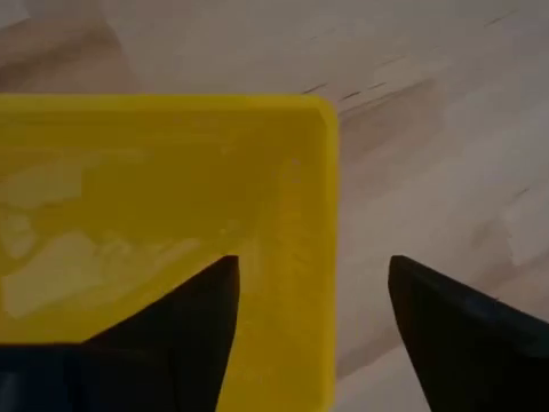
From the fingertips, the distance to the yellow basket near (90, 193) comes to 0.113 m.
